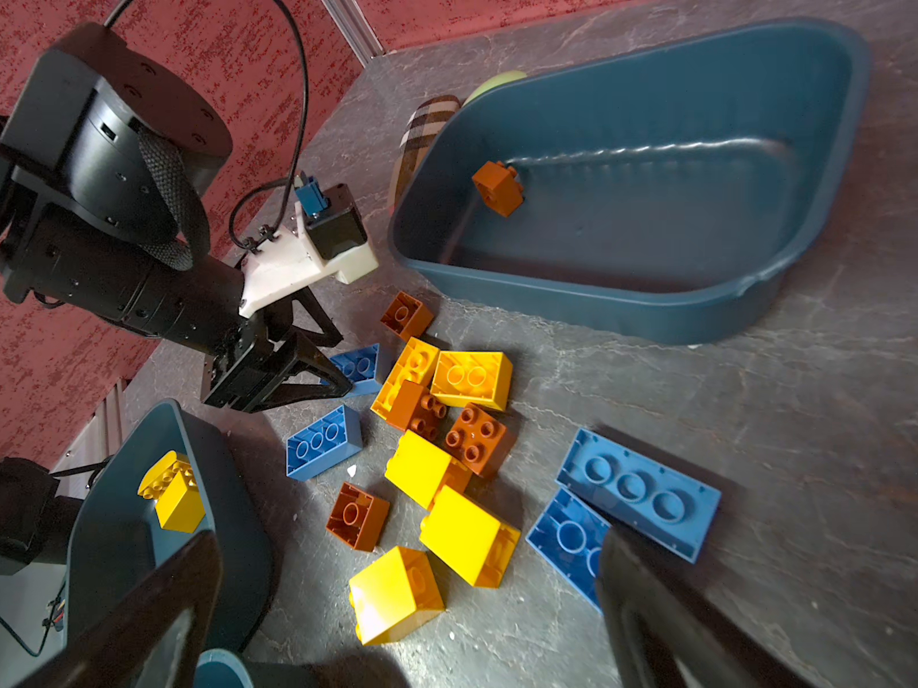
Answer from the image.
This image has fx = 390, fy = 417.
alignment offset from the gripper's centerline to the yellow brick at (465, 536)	Right by 1.4 inches / down by 3.7 inches.
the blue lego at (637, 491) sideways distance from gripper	Right by 4.6 inches.
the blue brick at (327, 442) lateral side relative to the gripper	Left.
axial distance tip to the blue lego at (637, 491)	2.9 inches.
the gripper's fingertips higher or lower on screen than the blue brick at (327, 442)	Lower.
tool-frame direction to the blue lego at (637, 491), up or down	Down.
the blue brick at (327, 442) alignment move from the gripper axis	Left by 2.2 inches / down by 4.9 inches.
